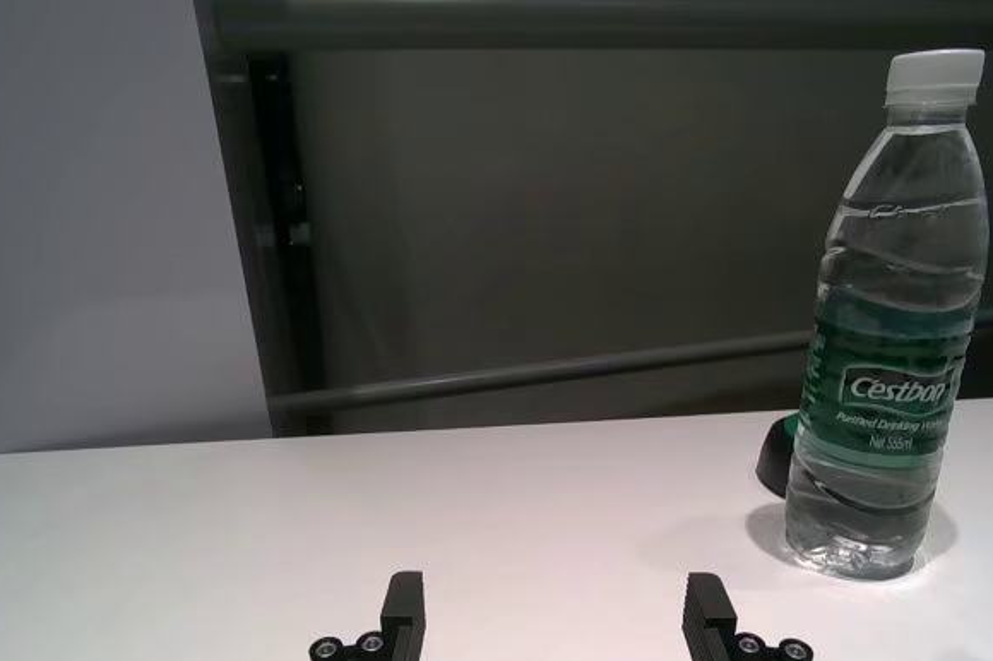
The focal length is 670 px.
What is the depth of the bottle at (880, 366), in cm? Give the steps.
Physical span ≈ 22.6 cm
Endpoints: (834, 574), (951, 50)
Span in pixels = √((951 − 834)² + (574 − 50)²) = 537 px
Depth = focal length × physical span ÷ span in pixels = 670 × 22.6 ÷ 537 = 28.2 cm
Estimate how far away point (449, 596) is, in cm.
31.6
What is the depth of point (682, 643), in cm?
28.2
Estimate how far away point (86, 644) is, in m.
0.291
